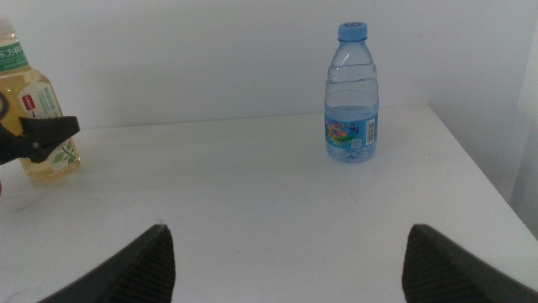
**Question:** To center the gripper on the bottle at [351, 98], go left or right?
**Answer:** right

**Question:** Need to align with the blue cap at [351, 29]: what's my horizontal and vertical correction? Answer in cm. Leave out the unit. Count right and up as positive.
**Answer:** 8.5, 5.5

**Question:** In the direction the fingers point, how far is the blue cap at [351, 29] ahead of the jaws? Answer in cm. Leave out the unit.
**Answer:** 34.7

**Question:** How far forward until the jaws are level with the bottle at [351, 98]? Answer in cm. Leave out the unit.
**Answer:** 34.5

